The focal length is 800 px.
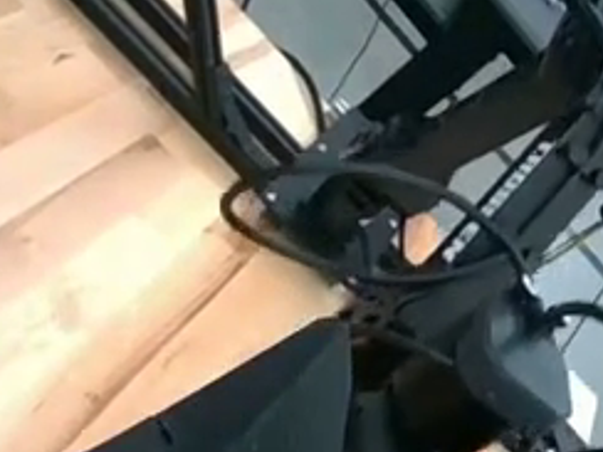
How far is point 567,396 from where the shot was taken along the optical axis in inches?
14.31

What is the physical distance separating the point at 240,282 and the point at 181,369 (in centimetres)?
10.3

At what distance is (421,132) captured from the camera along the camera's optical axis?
65.0cm

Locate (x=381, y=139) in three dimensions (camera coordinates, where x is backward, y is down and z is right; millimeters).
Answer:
(-709, -76, 73)

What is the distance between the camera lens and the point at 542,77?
1.659 ft

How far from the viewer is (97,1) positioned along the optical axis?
766 mm

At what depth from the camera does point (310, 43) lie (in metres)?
2.455

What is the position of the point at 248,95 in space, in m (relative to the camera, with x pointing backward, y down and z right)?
(-0.813, -0.128, -0.047)

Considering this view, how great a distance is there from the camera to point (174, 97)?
0.771 metres

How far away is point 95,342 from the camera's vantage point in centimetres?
60.9

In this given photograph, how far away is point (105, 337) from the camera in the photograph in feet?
2.017

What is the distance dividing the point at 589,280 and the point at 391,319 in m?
2.564

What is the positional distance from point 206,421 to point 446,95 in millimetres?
1089

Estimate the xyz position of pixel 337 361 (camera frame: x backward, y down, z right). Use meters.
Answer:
(-0.098, 0.016, 0.005)

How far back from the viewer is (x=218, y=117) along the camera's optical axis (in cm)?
76.2

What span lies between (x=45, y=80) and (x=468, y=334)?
1.550 feet
